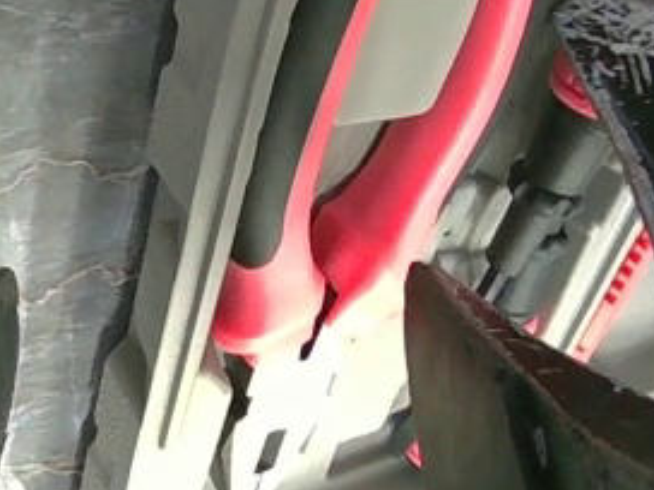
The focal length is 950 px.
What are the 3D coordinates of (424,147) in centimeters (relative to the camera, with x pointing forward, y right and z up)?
(17.3, 1.7, 1.8)

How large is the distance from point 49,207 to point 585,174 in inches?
4.48

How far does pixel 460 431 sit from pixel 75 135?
76 millimetres

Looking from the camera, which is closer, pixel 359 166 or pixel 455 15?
pixel 455 15

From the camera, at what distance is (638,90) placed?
0.16 meters

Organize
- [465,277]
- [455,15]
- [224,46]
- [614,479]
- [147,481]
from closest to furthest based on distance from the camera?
[614,479], [224,46], [455,15], [147,481], [465,277]

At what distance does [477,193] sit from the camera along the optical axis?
207 millimetres

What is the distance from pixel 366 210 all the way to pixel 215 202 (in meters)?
0.04

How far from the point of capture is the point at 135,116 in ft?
0.51

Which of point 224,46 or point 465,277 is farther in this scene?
point 465,277

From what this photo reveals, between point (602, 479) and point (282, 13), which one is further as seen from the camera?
point (282, 13)

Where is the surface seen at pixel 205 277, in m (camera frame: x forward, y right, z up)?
(0.150, -0.020, -0.005)

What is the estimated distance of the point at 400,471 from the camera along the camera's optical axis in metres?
0.27

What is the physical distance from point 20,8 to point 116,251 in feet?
0.18

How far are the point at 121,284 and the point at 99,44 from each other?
5.3 cm

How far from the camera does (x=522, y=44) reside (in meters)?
0.16

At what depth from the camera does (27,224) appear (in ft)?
0.51

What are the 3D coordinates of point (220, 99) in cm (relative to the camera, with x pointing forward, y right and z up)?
(13.1, -1.5, 2.1)

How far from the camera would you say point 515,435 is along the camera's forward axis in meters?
0.10

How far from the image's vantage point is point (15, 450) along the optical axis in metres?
0.19

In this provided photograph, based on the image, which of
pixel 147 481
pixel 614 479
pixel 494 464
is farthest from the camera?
pixel 147 481

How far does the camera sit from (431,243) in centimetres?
20.7

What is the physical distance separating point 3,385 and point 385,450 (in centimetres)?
15.2
